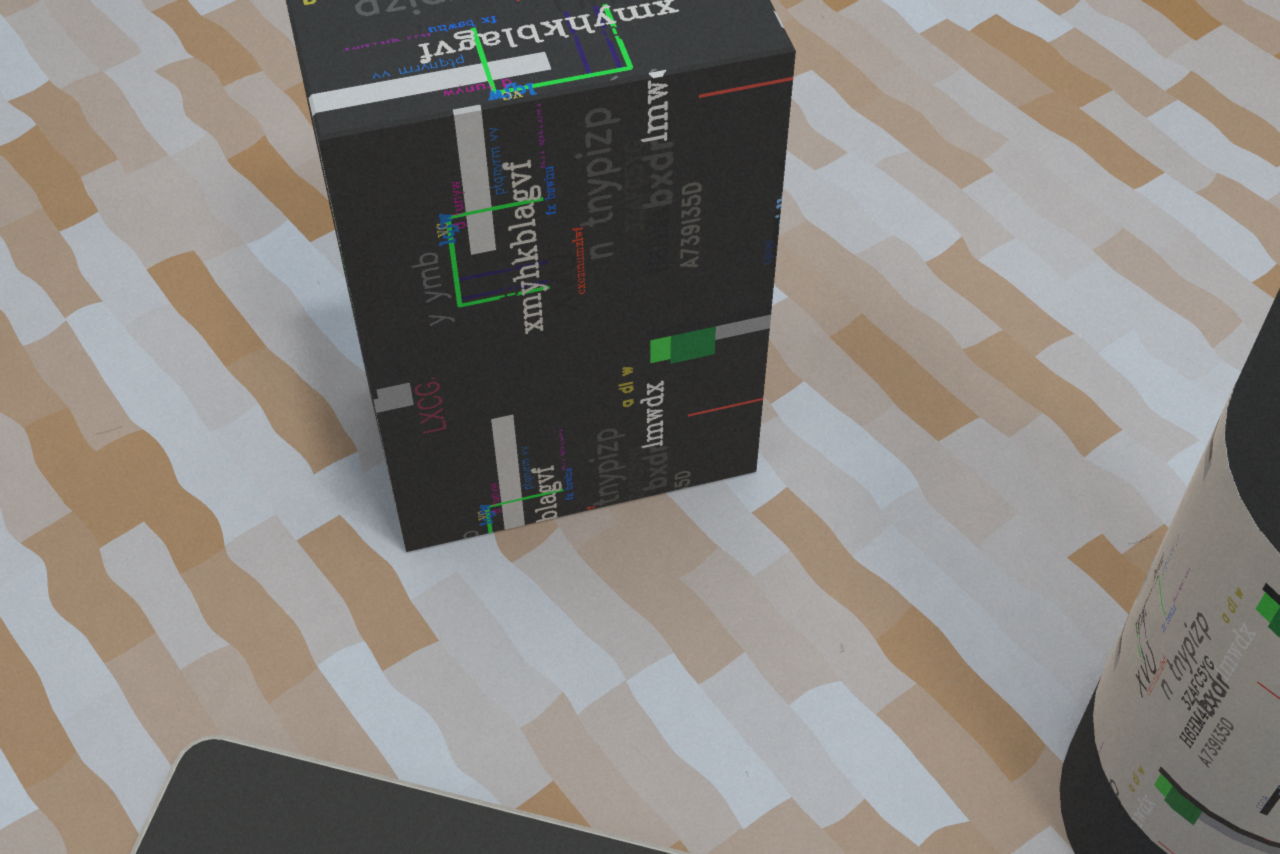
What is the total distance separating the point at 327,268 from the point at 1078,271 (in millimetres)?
241

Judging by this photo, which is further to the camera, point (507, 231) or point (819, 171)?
point (819, 171)

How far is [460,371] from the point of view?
40.8 centimetres

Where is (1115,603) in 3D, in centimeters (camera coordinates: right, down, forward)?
(13.1, 4.9, 45.4)

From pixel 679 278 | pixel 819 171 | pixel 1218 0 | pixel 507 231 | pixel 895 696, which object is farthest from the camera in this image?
pixel 1218 0

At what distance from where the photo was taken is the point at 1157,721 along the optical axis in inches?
13.64

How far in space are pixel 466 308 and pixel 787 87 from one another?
91mm

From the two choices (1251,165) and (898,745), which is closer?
(898,745)

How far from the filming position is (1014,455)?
484 millimetres

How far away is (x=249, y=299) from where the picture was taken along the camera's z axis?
521mm

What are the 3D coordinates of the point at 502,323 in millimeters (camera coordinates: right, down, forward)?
(-33, -25, 398)

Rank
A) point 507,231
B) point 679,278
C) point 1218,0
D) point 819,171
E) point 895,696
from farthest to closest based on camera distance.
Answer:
point 1218,0 > point 819,171 > point 895,696 > point 679,278 > point 507,231

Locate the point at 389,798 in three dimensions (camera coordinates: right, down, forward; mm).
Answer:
(-62, 93, 411)

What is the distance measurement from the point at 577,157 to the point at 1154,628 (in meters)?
0.158

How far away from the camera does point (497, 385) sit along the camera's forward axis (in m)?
0.416

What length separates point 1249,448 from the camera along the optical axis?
0.944 feet

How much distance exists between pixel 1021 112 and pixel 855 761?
0.256 meters

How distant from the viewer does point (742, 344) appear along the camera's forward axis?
0.430 m

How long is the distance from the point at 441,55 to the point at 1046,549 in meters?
0.224

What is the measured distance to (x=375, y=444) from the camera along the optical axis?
487mm

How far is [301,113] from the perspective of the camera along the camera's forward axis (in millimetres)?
573

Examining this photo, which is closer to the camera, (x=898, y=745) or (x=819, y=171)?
(x=898, y=745)

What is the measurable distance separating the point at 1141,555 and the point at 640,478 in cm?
14.2
